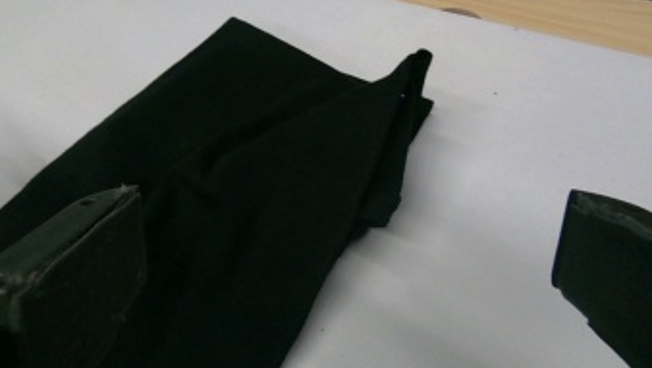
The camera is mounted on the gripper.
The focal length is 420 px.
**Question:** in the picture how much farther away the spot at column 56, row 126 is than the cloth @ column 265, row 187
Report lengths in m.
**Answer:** Looks like 0.076 meters.

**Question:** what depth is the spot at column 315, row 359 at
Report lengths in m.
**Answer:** 0.187 meters.

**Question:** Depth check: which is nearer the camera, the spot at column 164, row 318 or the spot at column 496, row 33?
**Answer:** The spot at column 164, row 318, it seems.

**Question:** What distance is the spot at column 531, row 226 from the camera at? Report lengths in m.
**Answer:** Estimated at 0.210 meters.

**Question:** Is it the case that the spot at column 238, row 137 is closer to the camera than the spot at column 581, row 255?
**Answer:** No

